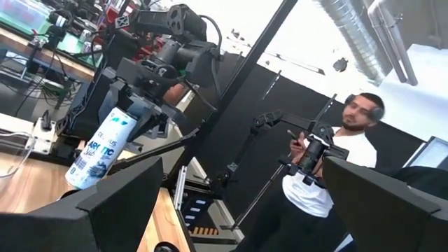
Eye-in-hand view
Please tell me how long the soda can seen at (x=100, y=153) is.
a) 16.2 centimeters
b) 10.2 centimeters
a)
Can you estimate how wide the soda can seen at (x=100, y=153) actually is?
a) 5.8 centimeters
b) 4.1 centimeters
a)
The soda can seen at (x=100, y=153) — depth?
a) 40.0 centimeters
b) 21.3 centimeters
a)
